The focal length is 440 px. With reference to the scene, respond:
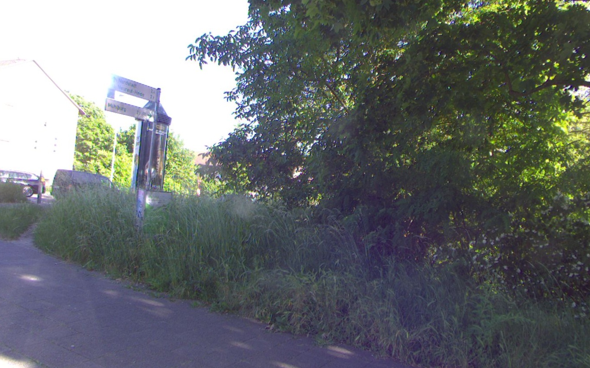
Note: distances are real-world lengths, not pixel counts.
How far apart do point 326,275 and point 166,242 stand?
3257mm

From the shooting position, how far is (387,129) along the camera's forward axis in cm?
763

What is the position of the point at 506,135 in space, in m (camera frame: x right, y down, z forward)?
(6.23, -1.38, 13.03)

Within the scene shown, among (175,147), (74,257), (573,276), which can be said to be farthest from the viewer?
(175,147)

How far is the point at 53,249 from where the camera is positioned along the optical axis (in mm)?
7732

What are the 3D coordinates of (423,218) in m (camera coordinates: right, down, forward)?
(2.49, 0.65, 8.52)

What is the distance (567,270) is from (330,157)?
15.6 feet

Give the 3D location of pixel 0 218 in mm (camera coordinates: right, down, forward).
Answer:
(-6549, 734, 9738)

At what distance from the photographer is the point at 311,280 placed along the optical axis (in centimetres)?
616

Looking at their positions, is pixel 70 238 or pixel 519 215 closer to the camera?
pixel 519 215

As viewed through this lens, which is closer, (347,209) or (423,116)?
(423,116)

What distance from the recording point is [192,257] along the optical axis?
20.9ft

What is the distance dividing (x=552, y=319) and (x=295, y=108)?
5.60m

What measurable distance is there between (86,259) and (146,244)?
54.0 inches

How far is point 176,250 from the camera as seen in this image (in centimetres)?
712

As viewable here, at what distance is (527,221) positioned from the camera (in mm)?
7346

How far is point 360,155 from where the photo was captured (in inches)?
280

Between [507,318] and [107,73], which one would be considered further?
[107,73]

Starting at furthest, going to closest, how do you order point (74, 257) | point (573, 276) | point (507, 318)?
point (74, 257) > point (573, 276) > point (507, 318)

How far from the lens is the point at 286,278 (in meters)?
6.14

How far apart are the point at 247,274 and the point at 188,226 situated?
1184mm

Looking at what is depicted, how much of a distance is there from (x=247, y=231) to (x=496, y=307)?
3.45m

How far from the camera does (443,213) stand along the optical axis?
691 cm
